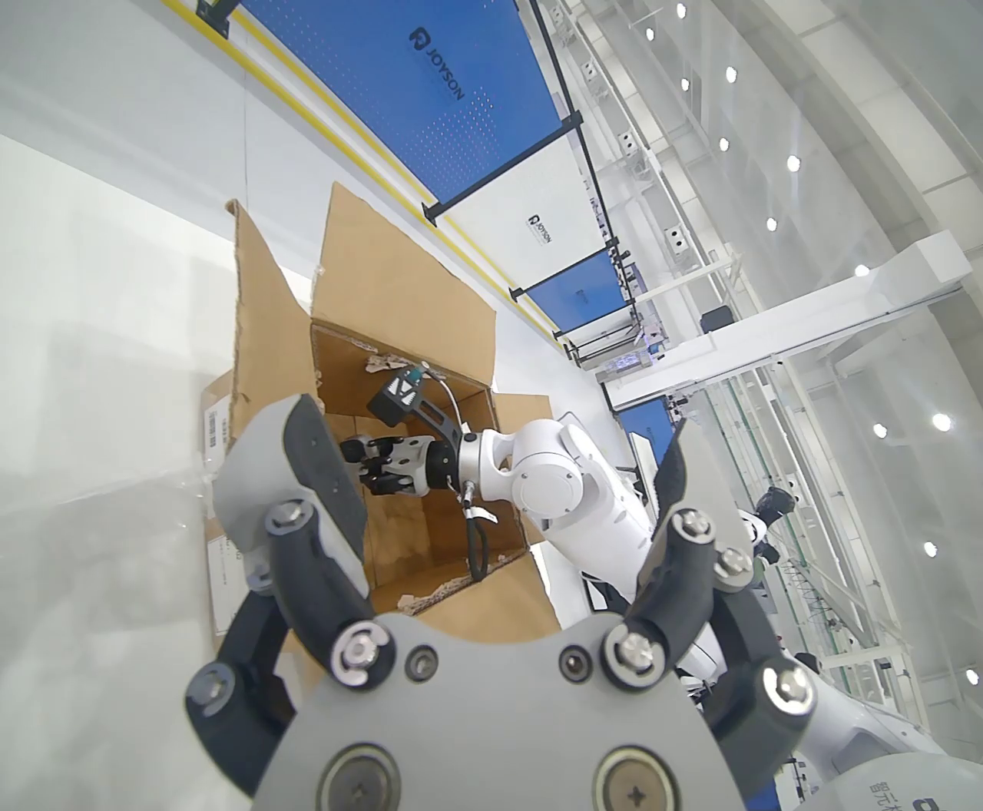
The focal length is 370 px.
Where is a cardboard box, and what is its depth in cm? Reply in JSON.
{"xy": [384, 296], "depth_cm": 35.5}
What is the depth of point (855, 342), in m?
5.882
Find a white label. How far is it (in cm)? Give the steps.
Position in the image: (216, 418)
Endpoints: (213, 472), (217, 402)
Size in the image = sqrt((217 - 213)^2 + (472 - 402)^2) = 70 px
Real size: about 6.7 cm
Depth = focal length * real size / size in the image = 370 * 6.7 / 70 = 35.4 cm
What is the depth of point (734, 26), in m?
5.581
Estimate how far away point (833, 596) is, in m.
6.241
